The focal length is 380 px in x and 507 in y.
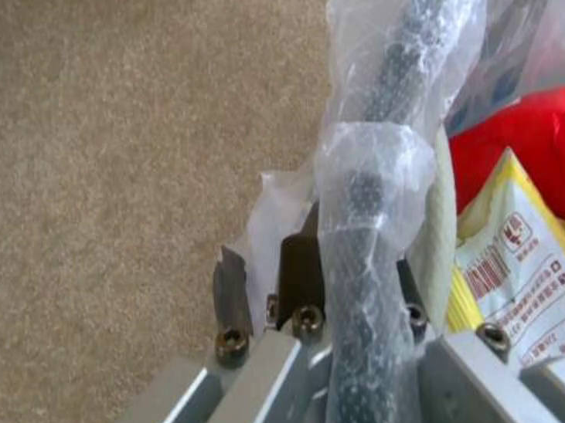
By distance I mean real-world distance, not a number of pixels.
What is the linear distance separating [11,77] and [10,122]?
4.7cm

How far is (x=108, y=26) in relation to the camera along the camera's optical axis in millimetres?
480

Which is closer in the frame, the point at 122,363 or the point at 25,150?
the point at 122,363

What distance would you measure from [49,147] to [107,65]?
99mm

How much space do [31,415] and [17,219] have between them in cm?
14.9

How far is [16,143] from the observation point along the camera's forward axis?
41.9cm

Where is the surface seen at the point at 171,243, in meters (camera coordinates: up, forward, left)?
(-0.025, 0.392, 0.112)

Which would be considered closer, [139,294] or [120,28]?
[139,294]

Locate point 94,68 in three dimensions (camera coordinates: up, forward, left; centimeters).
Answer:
(12.6, 45.8, 22.0)

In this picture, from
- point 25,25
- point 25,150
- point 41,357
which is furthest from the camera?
point 25,25

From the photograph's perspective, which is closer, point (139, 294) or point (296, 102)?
point (139, 294)

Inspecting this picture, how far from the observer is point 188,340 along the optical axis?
1.184 ft

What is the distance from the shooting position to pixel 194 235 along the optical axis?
1.302 ft

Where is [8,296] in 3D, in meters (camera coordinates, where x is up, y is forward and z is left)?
(-0.060, 0.364, 0.257)

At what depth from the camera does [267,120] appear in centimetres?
45.1

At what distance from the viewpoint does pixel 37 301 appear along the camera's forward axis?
36.4 centimetres

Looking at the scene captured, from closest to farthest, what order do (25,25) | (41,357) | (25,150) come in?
(41,357), (25,150), (25,25)

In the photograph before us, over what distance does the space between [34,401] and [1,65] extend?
296 millimetres

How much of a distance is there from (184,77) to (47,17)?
179 millimetres

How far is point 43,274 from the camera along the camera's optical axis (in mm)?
373

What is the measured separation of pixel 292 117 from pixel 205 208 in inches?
5.21

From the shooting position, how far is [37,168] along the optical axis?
0.41 m

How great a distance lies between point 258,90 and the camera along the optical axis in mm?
465
